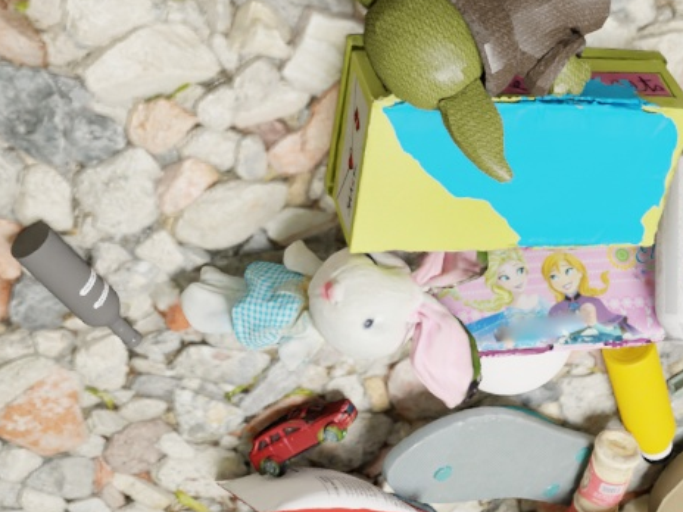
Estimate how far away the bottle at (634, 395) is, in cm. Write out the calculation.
Opposite edges: (628, 346), (659, 460)
Actual span ≈ 9.9 cm
Span in pixels = √((659 - 628)² + (460 - 346)²) = 118 px
Focal length ≈ 1350 px
Depth = focal length × actual span / span in pixels = 1350 × 9.9 / 118 = 113.3 cm
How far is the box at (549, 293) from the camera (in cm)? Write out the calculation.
Opposite edges: (433, 293), (654, 274)
Actual span ≈ 16.2 cm
Span in pixels = √((654 - 433)² + (293 - 274)²) = 222 px
Depth = focal length × actual span / span in pixels = 1350 × 16.2 / 222 = 98.5 cm
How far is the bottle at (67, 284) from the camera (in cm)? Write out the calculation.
Opposite edges: (20, 231), (137, 344)
Actual span ≈ 10.9 cm
Span in pixels = √((137 - 20)² + (344 - 231)²) = 163 px
Depth = focal length × actual span / span in pixels = 1350 × 10.9 / 163 = 90.3 cm
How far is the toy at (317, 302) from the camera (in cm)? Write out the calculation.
Opposite edges: (183, 311), (465, 331)
Actual span ≈ 18.8 cm
Span in pixels = √((465 - 183)² + (331 - 311)²) = 283 px
Depth = focal length × actual span / span in pixels = 1350 × 18.8 / 283 = 89.7 cm
